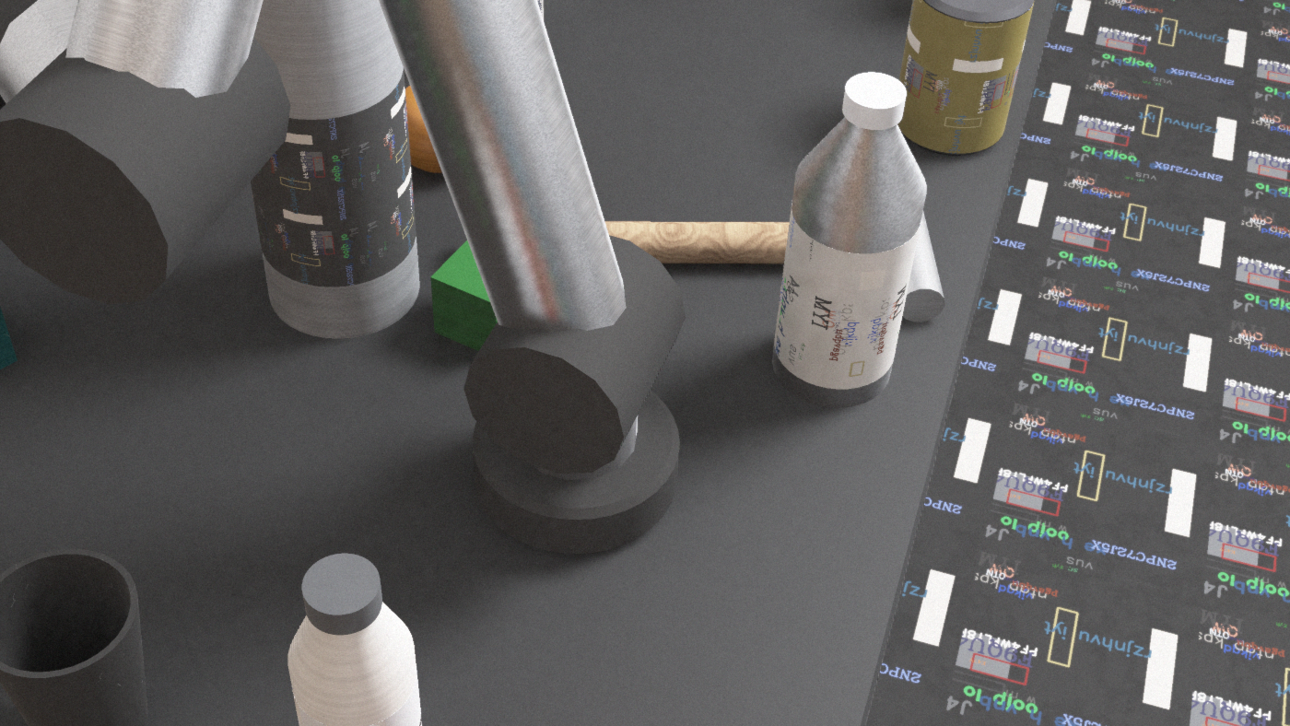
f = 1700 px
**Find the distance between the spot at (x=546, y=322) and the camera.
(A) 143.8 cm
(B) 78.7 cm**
B

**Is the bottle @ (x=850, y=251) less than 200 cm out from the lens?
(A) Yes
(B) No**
A

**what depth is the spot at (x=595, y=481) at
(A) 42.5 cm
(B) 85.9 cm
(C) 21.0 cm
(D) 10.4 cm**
B

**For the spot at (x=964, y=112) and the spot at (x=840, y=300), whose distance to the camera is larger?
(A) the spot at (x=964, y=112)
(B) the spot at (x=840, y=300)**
A

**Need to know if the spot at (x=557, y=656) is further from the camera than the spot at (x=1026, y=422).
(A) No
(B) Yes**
A

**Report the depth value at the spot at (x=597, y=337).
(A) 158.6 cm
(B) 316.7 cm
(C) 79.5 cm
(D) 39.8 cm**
C

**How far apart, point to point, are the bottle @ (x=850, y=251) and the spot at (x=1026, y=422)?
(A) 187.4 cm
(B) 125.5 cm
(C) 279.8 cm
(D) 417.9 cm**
B

